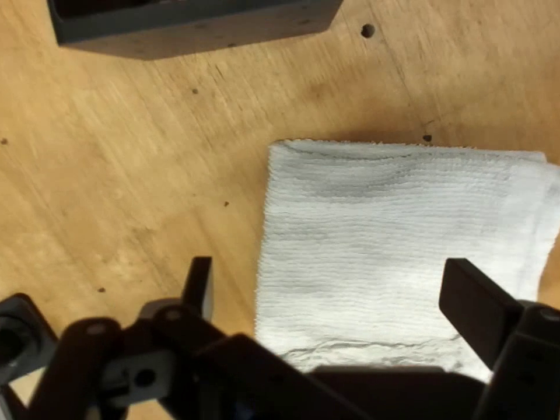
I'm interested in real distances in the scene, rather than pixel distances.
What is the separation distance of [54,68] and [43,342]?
25.2 centimetres

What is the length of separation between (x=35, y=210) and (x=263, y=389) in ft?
1.172

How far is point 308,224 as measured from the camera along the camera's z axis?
0.339m

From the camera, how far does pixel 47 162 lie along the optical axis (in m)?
0.351

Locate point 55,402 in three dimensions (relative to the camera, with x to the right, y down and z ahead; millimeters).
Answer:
(-43, 37, 79)

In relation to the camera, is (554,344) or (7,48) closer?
(554,344)

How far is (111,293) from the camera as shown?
38.4 centimetres

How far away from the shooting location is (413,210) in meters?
0.329

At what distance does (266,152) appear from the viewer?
341 mm

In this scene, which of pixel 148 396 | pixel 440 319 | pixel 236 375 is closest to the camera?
pixel 236 375

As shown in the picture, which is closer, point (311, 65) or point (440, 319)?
point (311, 65)

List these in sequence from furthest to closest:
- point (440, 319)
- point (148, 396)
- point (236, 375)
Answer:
point (440, 319)
point (148, 396)
point (236, 375)

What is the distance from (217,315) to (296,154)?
165mm

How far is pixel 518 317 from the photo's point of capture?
0.127 metres

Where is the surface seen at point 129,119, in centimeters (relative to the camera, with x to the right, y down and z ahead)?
(-12.2, -7.3, 33.8)

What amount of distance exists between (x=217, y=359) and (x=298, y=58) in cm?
27.4

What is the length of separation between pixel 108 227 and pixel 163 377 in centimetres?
28.2

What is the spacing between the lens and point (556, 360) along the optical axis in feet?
0.308

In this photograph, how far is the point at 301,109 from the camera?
33.1 cm

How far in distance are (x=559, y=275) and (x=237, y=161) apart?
27.3 centimetres

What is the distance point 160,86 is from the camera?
0.330 meters

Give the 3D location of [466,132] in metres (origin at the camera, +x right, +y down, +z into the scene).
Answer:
(0.139, -0.058, 0.332)

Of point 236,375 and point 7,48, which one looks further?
point 7,48
